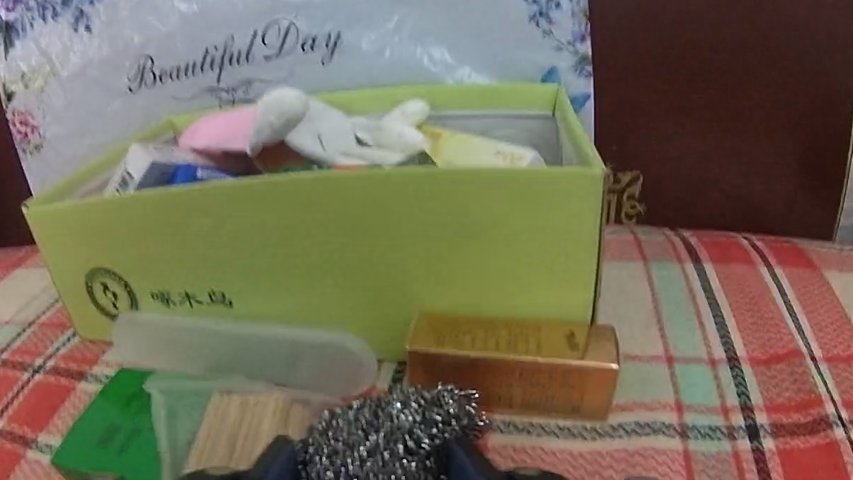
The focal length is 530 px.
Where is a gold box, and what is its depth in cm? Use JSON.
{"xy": [510, 364], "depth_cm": 18.8}
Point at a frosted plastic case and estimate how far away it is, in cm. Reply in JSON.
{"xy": [241, 350], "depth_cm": 23.2}
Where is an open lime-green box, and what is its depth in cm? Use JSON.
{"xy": [333, 244], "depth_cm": 20.3}
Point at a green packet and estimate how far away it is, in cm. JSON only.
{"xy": [112, 436], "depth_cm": 18.6}
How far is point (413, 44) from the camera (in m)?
0.294
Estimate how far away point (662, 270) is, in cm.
26.1
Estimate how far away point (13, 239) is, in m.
0.470
